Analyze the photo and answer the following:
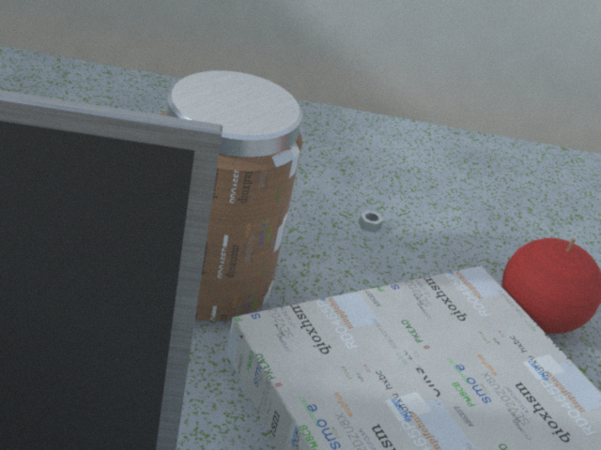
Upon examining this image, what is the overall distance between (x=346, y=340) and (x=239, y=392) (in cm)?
7.0

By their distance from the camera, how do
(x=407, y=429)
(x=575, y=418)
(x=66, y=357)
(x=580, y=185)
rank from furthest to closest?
1. (x=580, y=185)
2. (x=575, y=418)
3. (x=407, y=429)
4. (x=66, y=357)

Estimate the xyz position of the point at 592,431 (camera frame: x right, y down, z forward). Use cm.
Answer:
(16.6, 11.8, 48.1)

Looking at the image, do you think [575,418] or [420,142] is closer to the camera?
[575,418]

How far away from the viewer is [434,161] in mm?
761

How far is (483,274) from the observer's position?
58.3cm

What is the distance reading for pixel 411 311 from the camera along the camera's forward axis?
21.16 inches

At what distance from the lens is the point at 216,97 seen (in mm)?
491

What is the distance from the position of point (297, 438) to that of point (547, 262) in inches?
8.70

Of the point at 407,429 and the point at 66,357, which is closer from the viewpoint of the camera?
the point at 66,357

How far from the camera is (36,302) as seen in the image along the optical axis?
34.4cm

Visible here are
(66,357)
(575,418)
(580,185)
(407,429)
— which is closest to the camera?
(66,357)

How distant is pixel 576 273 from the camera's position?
1.834ft

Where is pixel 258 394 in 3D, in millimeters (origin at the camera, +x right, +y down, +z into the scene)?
(-24, 97, 486)

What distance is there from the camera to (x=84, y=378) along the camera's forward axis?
364mm

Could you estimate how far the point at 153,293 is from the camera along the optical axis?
34.4cm

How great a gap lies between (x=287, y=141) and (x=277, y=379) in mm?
134

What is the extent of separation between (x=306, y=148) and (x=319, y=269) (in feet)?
0.542

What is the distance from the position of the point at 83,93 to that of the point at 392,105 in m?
0.328

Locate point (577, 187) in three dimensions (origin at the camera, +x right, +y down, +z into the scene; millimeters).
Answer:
(253, -35, 771)

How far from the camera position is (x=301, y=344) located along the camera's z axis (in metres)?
0.496

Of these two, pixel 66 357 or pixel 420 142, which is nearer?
pixel 66 357

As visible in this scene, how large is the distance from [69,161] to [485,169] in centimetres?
52.0
